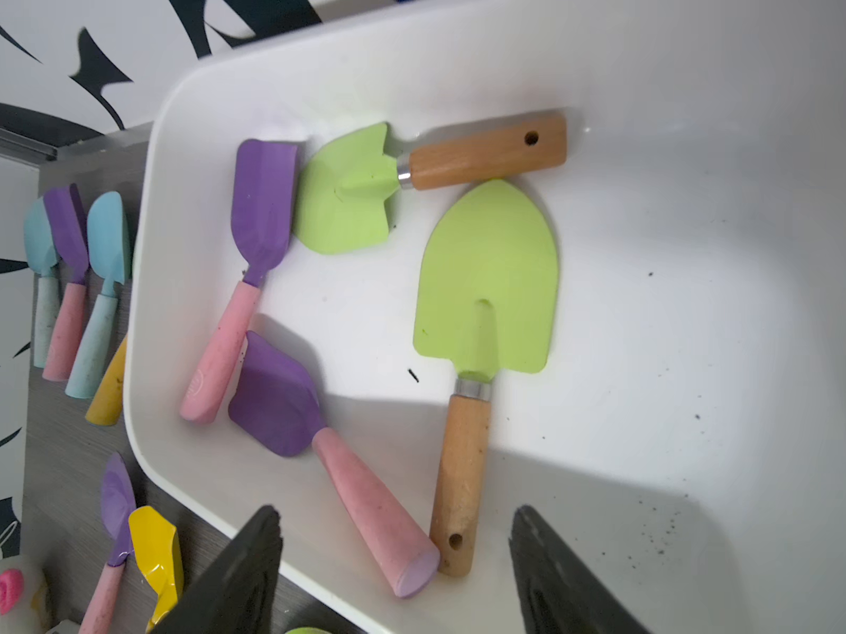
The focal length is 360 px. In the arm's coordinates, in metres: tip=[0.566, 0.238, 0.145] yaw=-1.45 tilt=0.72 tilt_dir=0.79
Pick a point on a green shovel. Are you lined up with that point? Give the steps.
Green shovel: at (488, 287)
Going straight down, the gripper lands at: (502, 434)
Offset right in the image ≈ -0.004 m
Offset up in the image ≈ 0.075 m
Image right, in the arm's axes = (cos(yaw), sin(yaw)) = (cos(-1.45), sin(-1.45)) = (0.121, -0.993)
Image up, in the arm's axes = (-sin(yaw), cos(yaw)) = (0.993, 0.121)
Move = offset right × image right + offset up × image up = -0.004 × (0.121, -0.993) + 0.075 × (0.993, 0.121) = (0.074, 0.013) m
Target = tip + move = (0.566, 0.238) + (0.074, 0.013) = (0.640, 0.251) m
Distance to move = √(0.074² + 0.013²) = 0.075 m
Lined up (within 0.02 m)? 0.075 ≥ 0.02, so no
